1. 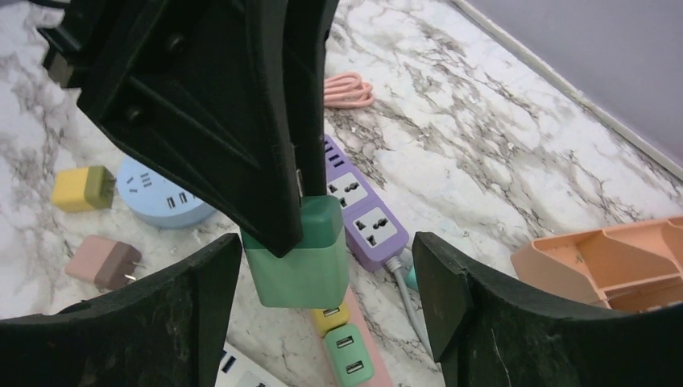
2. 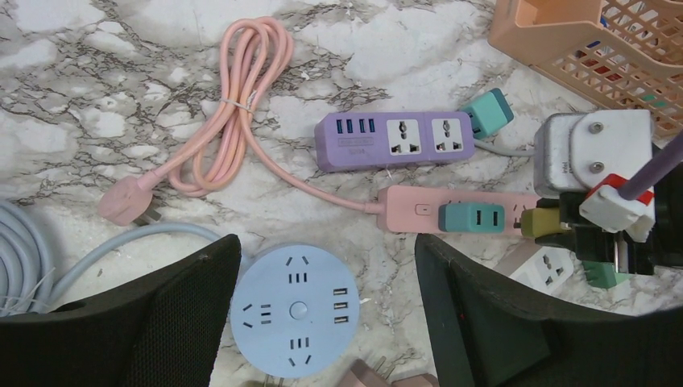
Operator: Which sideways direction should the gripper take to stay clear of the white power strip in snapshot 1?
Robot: Right.
